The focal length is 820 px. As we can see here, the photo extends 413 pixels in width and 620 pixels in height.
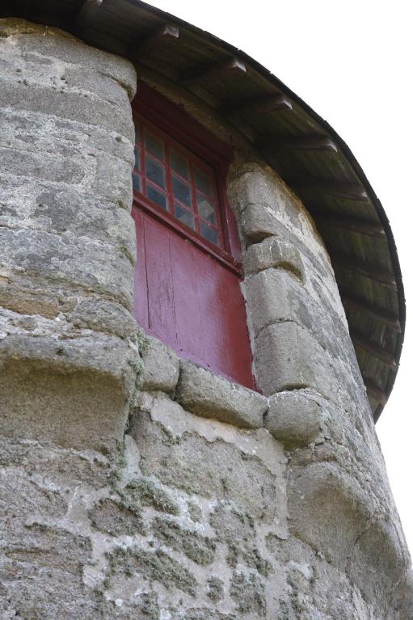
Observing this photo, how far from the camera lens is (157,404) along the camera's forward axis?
3.12 metres

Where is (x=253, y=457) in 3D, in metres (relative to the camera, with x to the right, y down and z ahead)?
(0.19, 0.60, 3.28)

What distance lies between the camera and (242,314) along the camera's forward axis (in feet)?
13.7

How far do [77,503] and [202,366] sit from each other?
1021mm

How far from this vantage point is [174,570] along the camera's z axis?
8.87 ft

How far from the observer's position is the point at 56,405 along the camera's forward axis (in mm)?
2826

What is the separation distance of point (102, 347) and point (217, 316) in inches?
48.9

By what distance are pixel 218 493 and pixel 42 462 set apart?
0.71m

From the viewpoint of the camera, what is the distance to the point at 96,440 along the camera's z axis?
2.84 meters

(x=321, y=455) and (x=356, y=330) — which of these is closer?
(x=321, y=455)

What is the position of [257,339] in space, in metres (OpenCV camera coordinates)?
(0.25, 0.15, 4.01)

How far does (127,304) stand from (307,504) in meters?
1.08

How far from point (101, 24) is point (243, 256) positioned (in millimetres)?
1532

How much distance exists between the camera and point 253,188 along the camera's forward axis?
4902 mm

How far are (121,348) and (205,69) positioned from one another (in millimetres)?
2552

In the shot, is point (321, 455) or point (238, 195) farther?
point (238, 195)

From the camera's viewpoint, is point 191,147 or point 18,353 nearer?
point 18,353

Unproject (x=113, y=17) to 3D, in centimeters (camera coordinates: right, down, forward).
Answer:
(-52, -163, 454)

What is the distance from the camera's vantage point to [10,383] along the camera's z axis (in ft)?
9.16

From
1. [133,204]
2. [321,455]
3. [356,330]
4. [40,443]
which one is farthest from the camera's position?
[356,330]

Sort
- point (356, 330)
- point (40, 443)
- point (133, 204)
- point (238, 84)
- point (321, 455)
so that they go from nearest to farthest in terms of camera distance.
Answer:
point (40, 443) < point (321, 455) < point (133, 204) < point (238, 84) < point (356, 330)

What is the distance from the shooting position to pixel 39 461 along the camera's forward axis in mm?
2701

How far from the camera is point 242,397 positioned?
11.2ft
